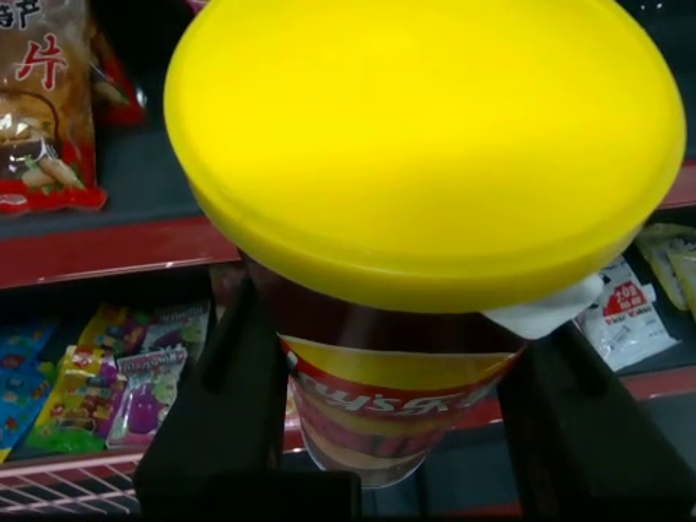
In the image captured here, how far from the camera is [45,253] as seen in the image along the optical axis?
381 mm

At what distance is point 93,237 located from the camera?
0.38m

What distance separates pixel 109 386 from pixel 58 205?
44.0 centimetres

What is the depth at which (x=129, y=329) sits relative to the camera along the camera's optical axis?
82.3cm

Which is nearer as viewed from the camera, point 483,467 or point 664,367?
point 664,367

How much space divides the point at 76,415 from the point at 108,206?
0.47 metres

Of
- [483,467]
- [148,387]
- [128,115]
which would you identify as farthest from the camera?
[483,467]

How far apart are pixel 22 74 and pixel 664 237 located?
1.02 meters

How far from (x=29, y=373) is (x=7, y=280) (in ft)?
1.61

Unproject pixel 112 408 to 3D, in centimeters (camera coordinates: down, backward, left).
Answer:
(22.5, -71.2, 35.9)

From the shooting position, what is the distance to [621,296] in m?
0.77

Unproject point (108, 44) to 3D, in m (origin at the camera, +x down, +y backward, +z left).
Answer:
(-0.233, -0.508, 0.258)

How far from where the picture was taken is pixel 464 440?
105.4 cm

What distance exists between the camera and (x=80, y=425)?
2.275 ft

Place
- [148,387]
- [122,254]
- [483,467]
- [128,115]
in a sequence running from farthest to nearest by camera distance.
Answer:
1. [483,467]
2. [148,387]
3. [128,115]
4. [122,254]

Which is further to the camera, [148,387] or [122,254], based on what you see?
[148,387]

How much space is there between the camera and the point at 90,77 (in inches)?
18.90

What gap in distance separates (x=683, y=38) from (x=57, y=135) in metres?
0.70

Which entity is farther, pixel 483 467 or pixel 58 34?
pixel 483 467

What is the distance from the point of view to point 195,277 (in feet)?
2.81

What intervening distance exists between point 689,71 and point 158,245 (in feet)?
1.93

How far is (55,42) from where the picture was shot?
416 mm

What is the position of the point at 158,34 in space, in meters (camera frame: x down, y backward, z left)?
(-0.257, -0.536, 0.214)
